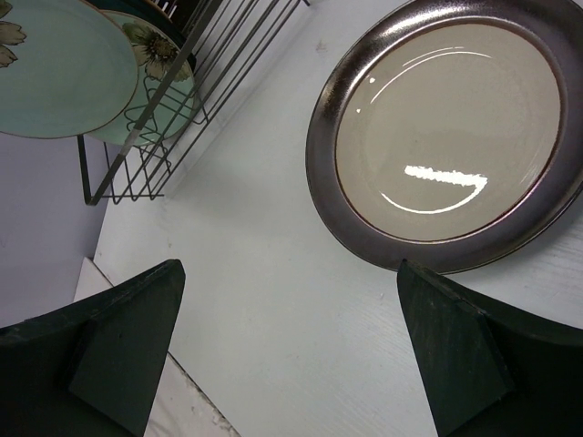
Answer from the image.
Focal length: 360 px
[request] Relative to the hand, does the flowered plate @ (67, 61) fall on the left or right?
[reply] Pretty sure it's left.
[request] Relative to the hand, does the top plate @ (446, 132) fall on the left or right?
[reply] Pretty sure it's right.
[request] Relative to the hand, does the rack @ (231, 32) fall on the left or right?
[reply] Pretty sure it's left.
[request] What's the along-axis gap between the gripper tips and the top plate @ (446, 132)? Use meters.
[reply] I'd say 0.155 meters.
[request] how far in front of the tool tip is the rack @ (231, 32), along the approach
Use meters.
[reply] 0.425 meters or so.
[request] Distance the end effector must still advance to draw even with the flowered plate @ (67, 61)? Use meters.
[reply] Around 0.323 meters forward.
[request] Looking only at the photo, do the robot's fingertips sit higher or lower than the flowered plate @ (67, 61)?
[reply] In the photo, the robot's fingertips appear lower than the flowered plate @ (67, 61).
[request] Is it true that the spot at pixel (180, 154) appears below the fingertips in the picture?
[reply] No.
